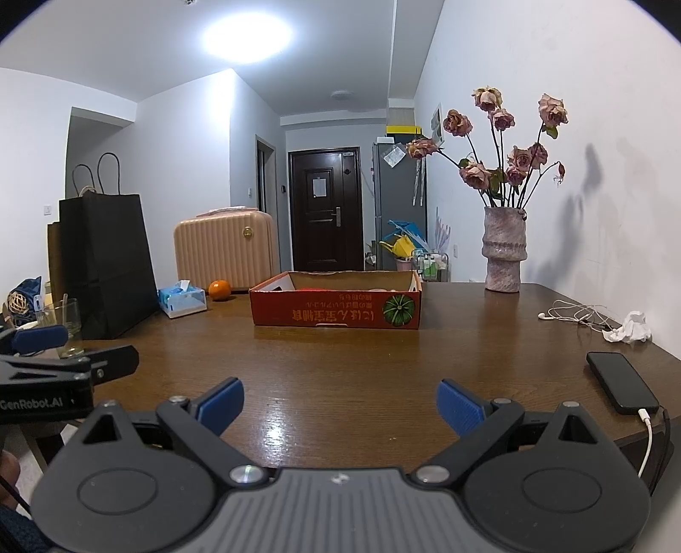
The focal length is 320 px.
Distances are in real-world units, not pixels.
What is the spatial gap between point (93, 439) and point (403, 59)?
345.4 centimetres

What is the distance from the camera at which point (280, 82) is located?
3126mm

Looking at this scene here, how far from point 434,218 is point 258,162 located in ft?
8.110

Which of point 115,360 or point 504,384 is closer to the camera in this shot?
point 115,360

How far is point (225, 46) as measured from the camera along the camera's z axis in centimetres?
208.7

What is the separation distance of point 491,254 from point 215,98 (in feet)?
10.654

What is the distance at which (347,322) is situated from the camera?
0.583 meters

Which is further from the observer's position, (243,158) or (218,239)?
(243,158)

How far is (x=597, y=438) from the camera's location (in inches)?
2.43

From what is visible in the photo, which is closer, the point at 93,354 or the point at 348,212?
the point at 93,354

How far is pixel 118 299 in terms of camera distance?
587 millimetres

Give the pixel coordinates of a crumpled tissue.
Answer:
(629, 329)

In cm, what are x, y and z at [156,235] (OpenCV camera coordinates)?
(-206.9, -77.0, 305.0)

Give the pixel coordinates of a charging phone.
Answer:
(621, 386)

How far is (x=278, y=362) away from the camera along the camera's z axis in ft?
1.503

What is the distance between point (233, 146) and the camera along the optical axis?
2.900 metres

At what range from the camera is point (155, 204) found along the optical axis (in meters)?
2.956

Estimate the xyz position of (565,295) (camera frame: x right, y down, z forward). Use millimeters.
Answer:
(646, -25, 747)

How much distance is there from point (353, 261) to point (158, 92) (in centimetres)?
394.5
